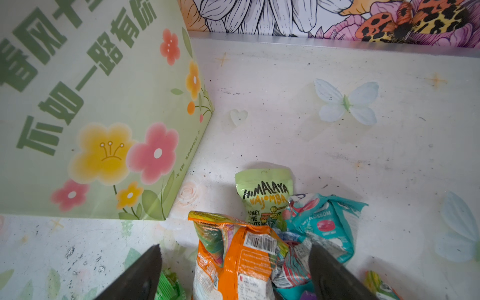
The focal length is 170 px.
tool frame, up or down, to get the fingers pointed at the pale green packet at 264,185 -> down
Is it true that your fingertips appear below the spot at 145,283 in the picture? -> no
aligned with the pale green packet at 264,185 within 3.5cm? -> no
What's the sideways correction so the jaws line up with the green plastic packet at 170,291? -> left 7.5cm
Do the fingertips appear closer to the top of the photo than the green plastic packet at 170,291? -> yes
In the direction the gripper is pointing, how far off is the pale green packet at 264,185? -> 14.1cm
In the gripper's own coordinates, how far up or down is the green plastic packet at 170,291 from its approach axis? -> down 13.4cm
